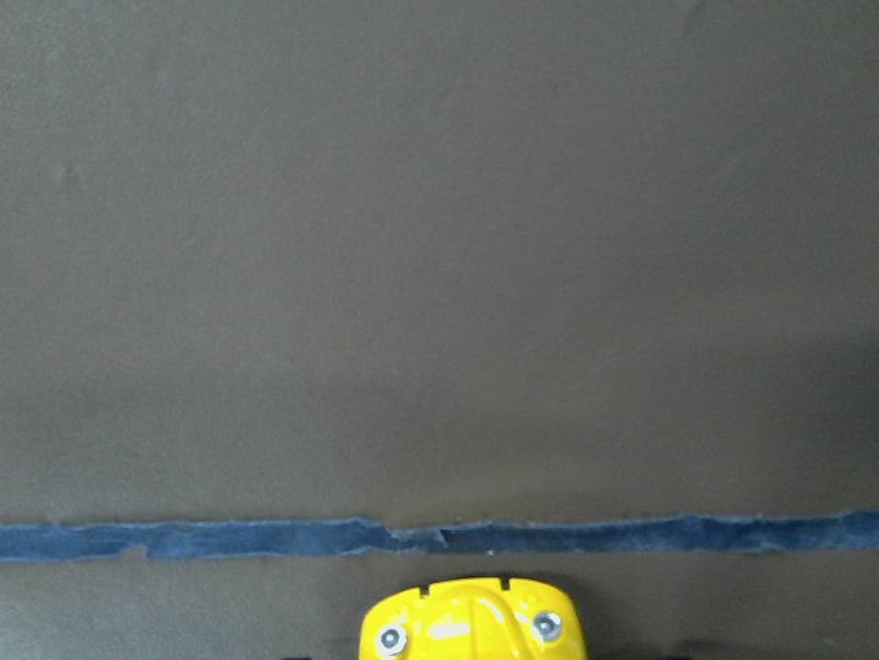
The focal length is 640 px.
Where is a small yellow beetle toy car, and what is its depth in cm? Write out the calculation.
Pixel: (471, 618)
Edge pixels: (364, 618), (577, 618)
Span in pixels = 577 - 364 = 213 px
Physical span ≈ 4.5 cm
Distance from the camera = focal length · physical span / span in pixels = 640 · 4.5 / 213 = 13.5 cm
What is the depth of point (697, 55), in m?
0.12
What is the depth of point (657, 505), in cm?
14.2
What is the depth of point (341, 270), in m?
0.13
